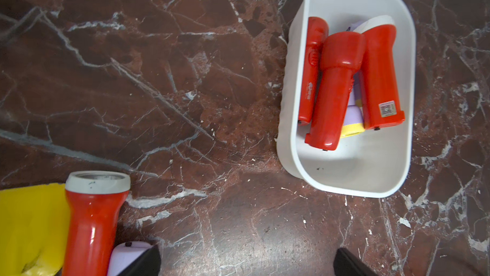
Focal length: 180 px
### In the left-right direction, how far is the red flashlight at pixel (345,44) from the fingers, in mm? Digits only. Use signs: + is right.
109

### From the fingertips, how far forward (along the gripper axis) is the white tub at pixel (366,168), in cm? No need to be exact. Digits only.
16

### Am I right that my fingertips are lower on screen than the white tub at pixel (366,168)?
Yes.

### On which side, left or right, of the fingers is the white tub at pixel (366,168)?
right

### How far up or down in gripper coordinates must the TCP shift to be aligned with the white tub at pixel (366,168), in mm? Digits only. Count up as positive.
-48

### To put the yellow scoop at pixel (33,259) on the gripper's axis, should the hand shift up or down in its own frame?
down

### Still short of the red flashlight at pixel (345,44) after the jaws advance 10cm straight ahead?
Yes.

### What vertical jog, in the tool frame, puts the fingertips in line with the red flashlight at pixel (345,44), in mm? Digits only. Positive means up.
100

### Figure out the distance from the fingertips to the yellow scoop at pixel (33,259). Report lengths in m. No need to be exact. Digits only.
0.20

